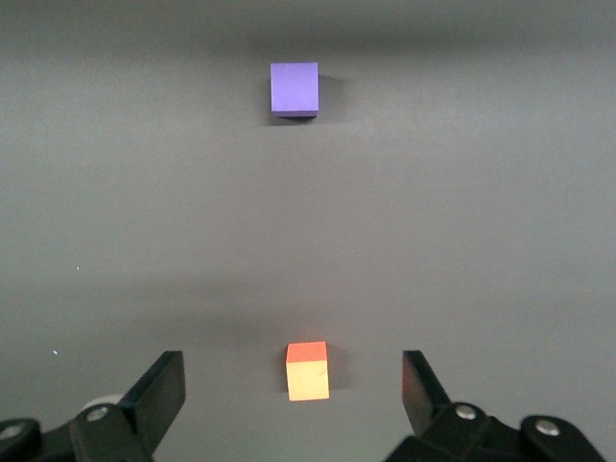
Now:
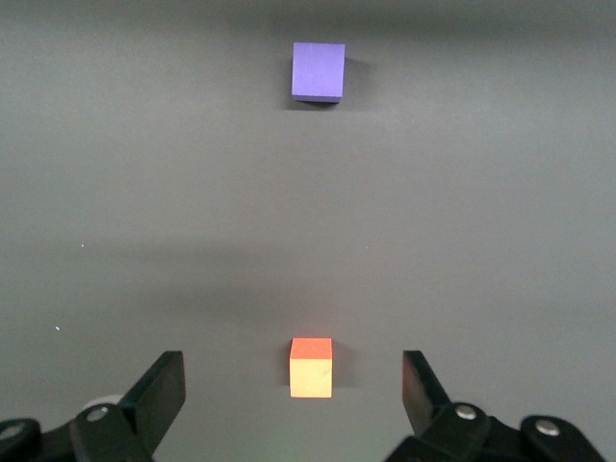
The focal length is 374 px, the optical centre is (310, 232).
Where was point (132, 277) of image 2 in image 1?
[128, 295]
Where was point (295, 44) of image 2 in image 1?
[272, 65]
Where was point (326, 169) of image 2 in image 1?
[309, 179]
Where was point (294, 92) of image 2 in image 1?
[273, 109]
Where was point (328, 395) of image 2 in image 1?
[326, 396]
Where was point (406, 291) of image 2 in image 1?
[393, 290]
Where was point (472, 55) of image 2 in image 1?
[435, 66]
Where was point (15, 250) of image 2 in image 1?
[11, 277]
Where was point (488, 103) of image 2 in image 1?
[454, 108]
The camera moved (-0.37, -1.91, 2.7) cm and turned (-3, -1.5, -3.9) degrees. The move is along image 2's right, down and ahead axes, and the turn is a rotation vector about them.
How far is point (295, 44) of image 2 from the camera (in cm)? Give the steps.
In image 1: (272, 65)
Lens distortion: small
Corrected for the turn = (272, 65) rotated by (3, 1.5, 3.9) degrees = (293, 39)
Parallax in y = 39 - 44 = -5 px, too small to triangulate
Depth by eye ≈ 44.7 cm
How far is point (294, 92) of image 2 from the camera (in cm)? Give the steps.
In image 1: (273, 109)
Lens distortion: small
Corrected for the turn = (273, 109) rotated by (3, 1.5, 3.9) degrees = (292, 85)
Parallax in y = 85 - 92 = -7 px, too small to triangulate
Depth by eye ≈ 46.2 cm
